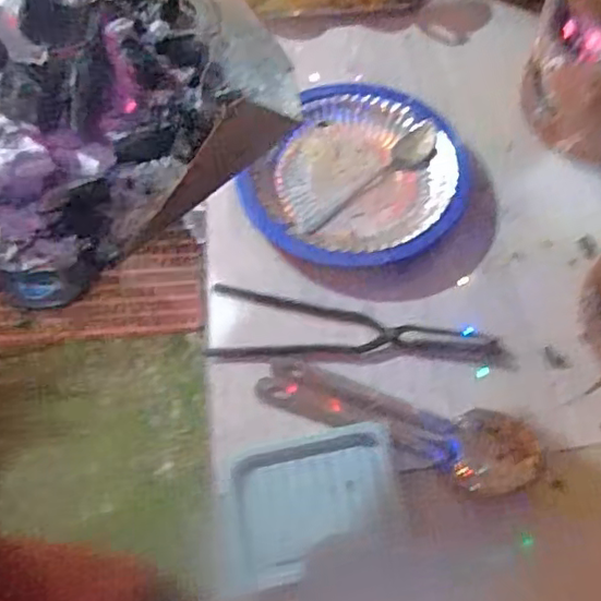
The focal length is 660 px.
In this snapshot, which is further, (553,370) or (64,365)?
(64,365)

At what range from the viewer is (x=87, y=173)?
39.9 centimetres

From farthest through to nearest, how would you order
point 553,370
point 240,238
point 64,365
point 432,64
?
point 64,365 → point 432,64 → point 240,238 → point 553,370

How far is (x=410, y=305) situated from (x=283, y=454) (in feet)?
0.638

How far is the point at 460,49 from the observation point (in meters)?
0.860

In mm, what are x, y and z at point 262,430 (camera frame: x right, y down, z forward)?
(-34, 119, 625)

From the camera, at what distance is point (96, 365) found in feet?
4.936

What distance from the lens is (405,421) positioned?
621 millimetres

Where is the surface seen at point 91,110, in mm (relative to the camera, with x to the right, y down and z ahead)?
(-129, -118, 410)

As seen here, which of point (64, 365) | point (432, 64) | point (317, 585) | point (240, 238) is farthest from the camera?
point (64, 365)

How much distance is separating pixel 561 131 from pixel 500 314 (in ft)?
0.785

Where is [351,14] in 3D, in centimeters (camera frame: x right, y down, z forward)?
(7.0, -39.3, 87.1)

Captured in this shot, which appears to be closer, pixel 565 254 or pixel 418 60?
pixel 565 254

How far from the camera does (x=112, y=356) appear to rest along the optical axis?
1512 millimetres

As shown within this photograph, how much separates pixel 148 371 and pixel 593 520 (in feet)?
3.648

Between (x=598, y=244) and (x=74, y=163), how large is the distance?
0.549 m

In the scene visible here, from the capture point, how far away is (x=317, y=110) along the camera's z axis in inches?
30.46

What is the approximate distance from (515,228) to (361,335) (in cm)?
22.1

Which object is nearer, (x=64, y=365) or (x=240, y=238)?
(x=240, y=238)

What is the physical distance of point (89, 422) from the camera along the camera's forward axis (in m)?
1.464

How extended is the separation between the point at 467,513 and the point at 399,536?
61 millimetres

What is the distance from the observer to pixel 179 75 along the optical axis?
43.9 cm

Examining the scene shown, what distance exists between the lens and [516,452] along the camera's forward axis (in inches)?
22.87
